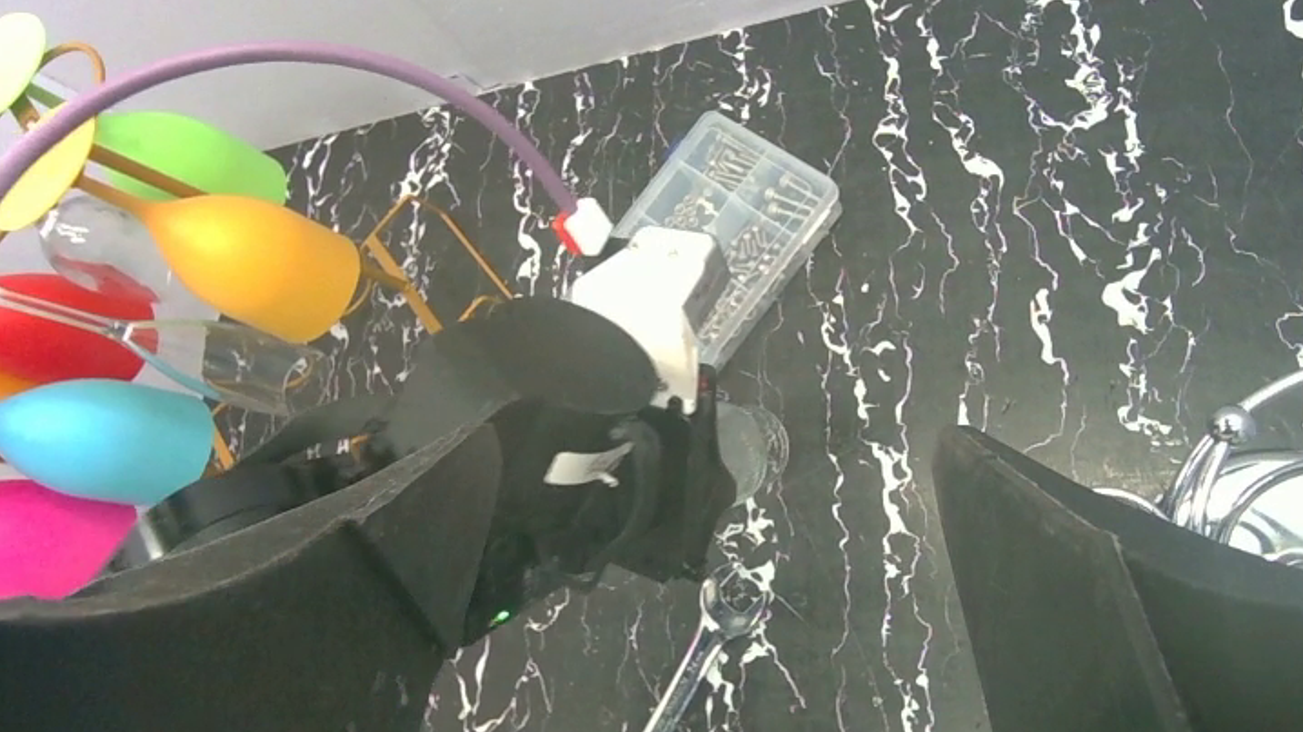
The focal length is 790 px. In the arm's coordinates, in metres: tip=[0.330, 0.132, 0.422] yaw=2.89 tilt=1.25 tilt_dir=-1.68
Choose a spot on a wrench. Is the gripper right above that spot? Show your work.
Wrench: pixel (726, 623)
Going straight down, the gripper lands at: (960, 567)
Gap right in the picture: about -0.160 m
Gap up in the picture: about -0.032 m
Picture right, in the arm's axes = (cos(yaw), sin(yaw)) = (cos(2.89), sin(2.89)) = (-0.969, 0.249)
Picture up, in the arm's axes = (-sin(yaw), cos(yaw)) = (-0.249, -0.969)
Move = gap right * picture right + gap up * picture up = -0.160 * (-0.969, 0.249) + (-0.032) * (-0.249, -0.969) = (0.163, -0.009) m
Goal = tip + move = (0.330, 0.132) + (0.163, -0.009) = (0.493, 0.123) m
Length of the move = sqrt(0.163^2 + (-0.009)^2) = 0.163 m
Lined up (within 0.02 m)? 0.163 >= 0.02, so no
